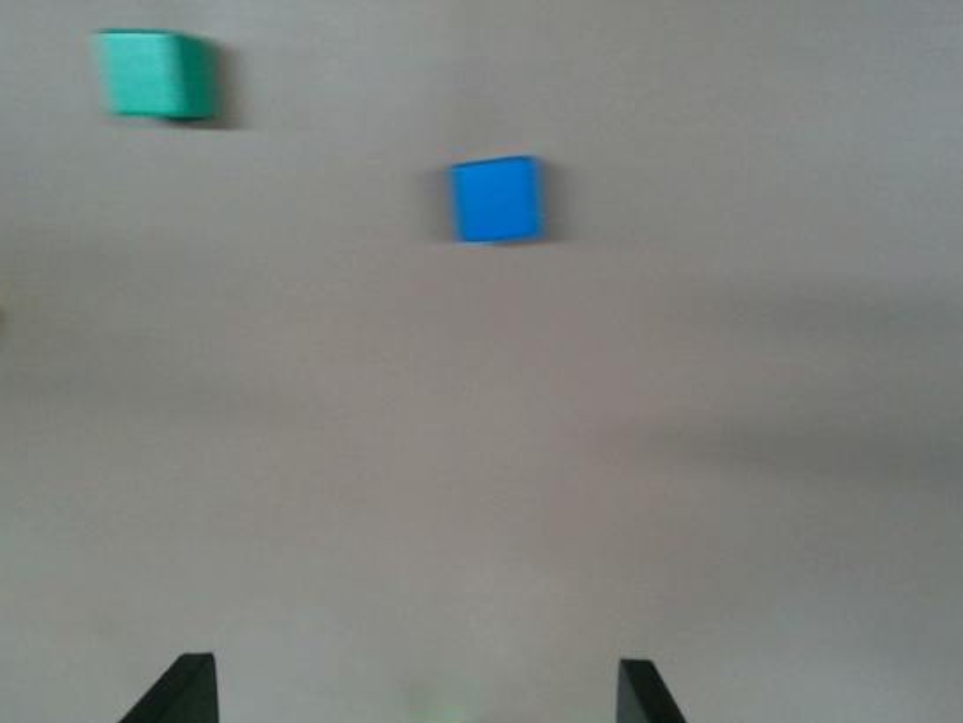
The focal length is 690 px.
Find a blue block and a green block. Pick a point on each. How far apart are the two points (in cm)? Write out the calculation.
Blue block: at (494, 193), depth ≈ 43.6 cm
Green block: at (157, 71), depth ≈ 42.2 cm
Difference in the image plane ≈ 22.3 cm
Depth difference = 43.6 - 42.2 = 1.4 cm
Distance = sqrt(difference in the image plane^2 + depth difference^2) = sqrt(22.3^2 + 1.4^2) = 22.3 cm
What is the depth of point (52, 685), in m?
0.721
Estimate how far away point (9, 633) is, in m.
0.699
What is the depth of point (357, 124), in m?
0.469
